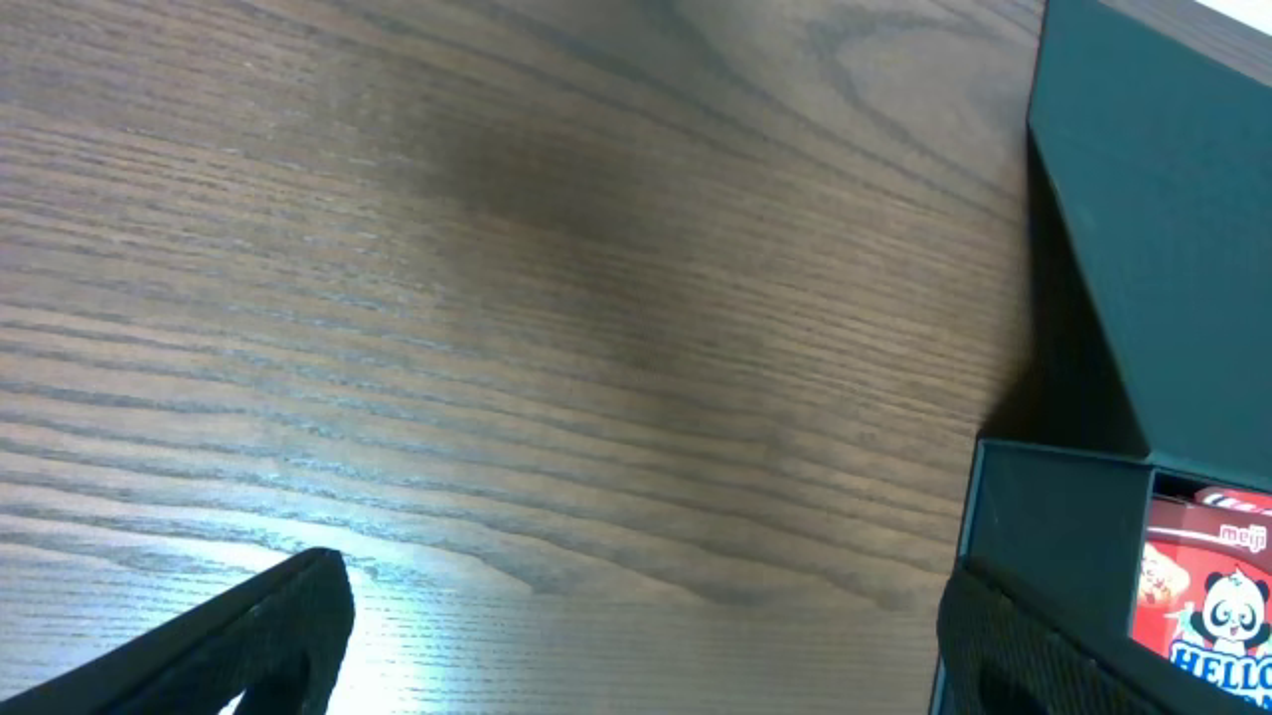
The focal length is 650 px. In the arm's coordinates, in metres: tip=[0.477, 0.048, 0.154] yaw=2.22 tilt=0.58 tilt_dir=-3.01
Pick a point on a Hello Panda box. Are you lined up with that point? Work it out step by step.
Hello Panda box: at (1203, 624)
Spot straight below the gripper: (507, 460)
Offset right in the image ~ 0.248 m
Offset up in the image ~ -0.057 m
Image right, in the arm's axes = (cos(yaw), sin(yaw)) = (cos(2.22), sin(2.22)) = (-0.605, 0.797)
Image up, in the arm's axes = (-sin(yaw), cos(yaw)) = (-0.797, -0.605)
Move = offset right * image right + offset up * image up = 0.248 * (-0.605, 0.797) + (-0.057) * (-0.797, -0.605) = (-0.105, 0.232) m
Goal = tip + move = (0.477, 0.048) + (-0.105, 0.232) = (0.372, 0.280) m
Distance to move = sqrt((-0.105)**2 + 0.232**2) = 0.255 m
Lined up (within 0.02 m)? 0.255 >= 0.02, so no
